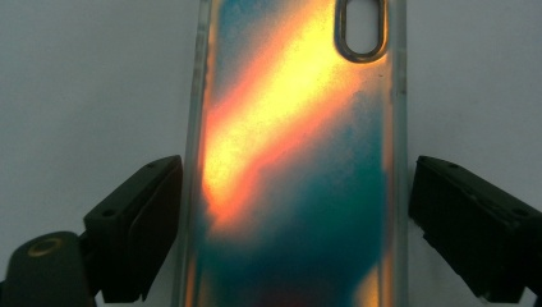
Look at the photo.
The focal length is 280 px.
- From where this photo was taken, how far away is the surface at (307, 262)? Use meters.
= 0.084
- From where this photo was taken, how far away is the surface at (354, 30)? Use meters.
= 0.105
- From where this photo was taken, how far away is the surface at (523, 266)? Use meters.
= 0.061
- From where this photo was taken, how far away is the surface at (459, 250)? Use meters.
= 0.072
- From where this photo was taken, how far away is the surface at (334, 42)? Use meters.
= 0.102
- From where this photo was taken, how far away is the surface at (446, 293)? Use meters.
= 0.088
